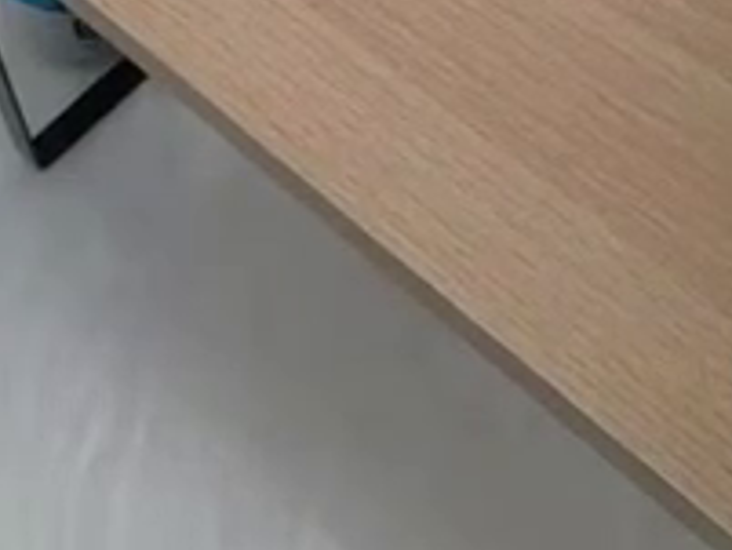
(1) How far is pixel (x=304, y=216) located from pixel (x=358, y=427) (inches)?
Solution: 2.7 inches
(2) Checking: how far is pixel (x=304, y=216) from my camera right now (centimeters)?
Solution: 37.5 centimeters
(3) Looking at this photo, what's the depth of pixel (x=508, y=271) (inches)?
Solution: 8.4 inches
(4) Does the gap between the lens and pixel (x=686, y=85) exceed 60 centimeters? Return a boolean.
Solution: False
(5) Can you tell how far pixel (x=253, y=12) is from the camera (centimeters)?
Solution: 23.0 centimeters
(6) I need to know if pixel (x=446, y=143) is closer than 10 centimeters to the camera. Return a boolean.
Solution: False
